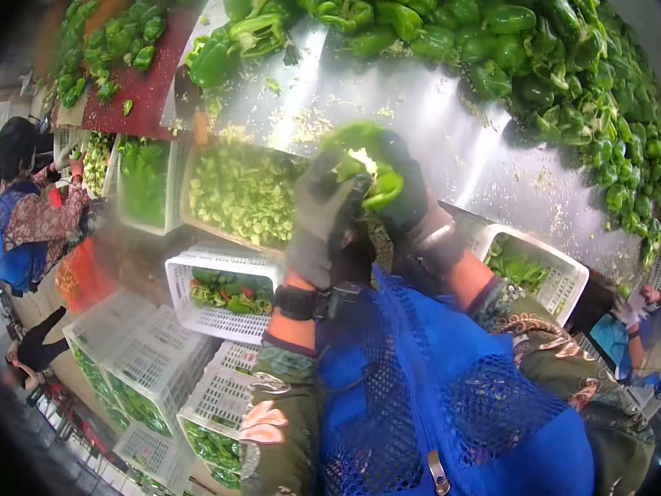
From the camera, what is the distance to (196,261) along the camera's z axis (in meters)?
0.942

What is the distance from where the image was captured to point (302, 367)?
0.282 metres

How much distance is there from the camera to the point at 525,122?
0.437 metres

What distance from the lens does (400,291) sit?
0.939ft

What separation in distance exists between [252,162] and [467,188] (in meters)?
0.634

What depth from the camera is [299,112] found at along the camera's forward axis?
482 millimetres

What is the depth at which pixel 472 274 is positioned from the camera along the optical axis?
262mm

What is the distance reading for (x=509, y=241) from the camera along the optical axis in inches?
27.00

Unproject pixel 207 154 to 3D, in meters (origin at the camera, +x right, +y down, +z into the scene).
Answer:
(-0.448, -0.325, 0.794)

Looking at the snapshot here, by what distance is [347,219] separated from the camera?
24.8 centimetres

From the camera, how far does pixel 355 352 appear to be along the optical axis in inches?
12.43

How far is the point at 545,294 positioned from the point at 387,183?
0.913m

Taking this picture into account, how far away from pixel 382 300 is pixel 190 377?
3.706ft

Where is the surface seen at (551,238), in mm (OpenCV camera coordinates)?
(621, -16, 517)

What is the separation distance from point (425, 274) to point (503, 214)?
386 millimetres

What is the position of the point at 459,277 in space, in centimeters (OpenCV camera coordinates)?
(15.2, 3.6, 27.3)
